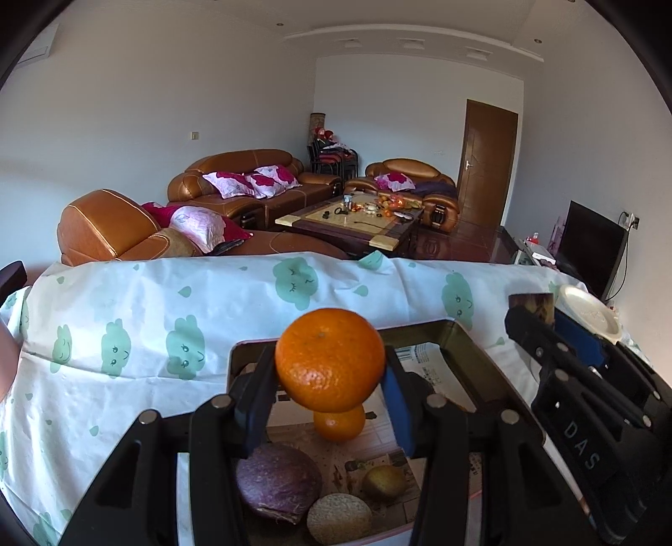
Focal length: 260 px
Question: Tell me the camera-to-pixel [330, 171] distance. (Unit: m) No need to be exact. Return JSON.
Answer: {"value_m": 3.7}

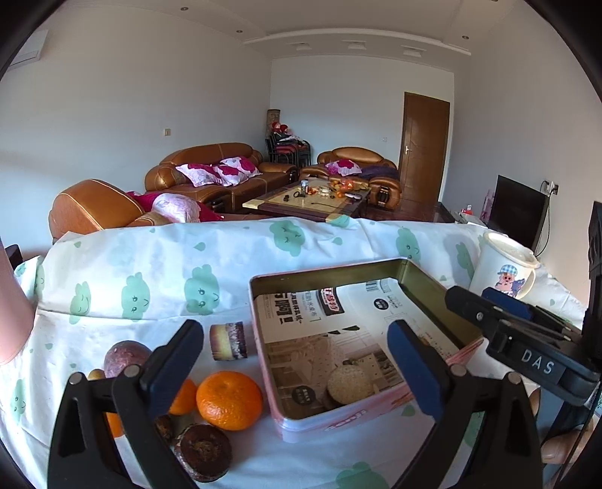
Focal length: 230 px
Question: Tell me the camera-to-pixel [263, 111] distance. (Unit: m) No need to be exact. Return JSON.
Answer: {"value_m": 3.8}

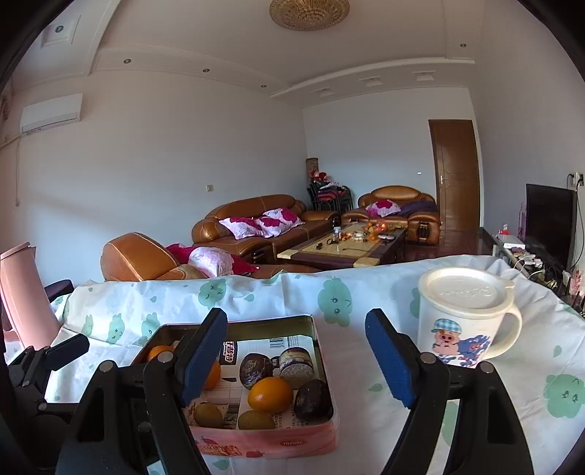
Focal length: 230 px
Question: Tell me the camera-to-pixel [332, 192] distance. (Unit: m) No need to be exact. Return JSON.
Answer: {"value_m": 4.0}

